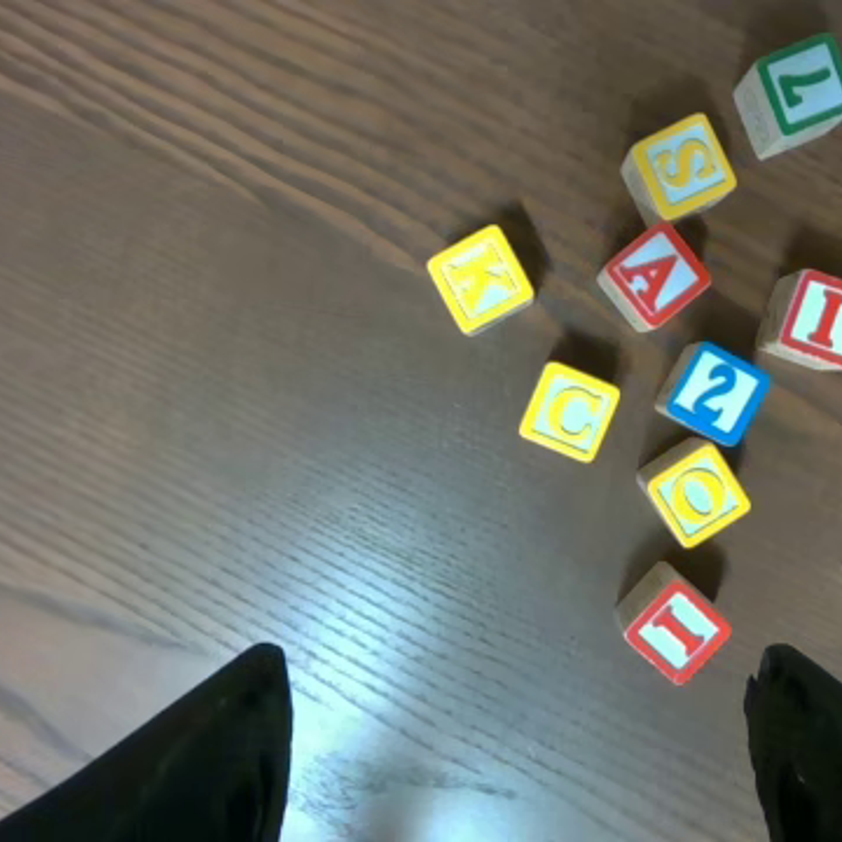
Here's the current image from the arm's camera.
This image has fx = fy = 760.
- Holding the camera still, in which sideways direction must the blue-lettered cube near (x=719, y=387) be moved to be centred in the image? Format: JSON
- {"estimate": "left"}
- The yellow block near (x=478, y=277) wider than 1 cm? Format: JSON
- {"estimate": true}
- Is the blue-lettered cube near (x=719, y=387) narrow enough to fit between gripper fingers that open to 7 cm? Format: JSON
- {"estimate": true}
- What displacement of the blue-lettered cube near (x=719, y=387), in camera-frame left/right, up/down and forward/back, would make it coincide with the yellow block near (x=478, y=277)? Report lengths in centimetres. Use signs: + is right and down and forward. Format: JSON
- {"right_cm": -8.8, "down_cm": -4.0, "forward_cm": -0.2}
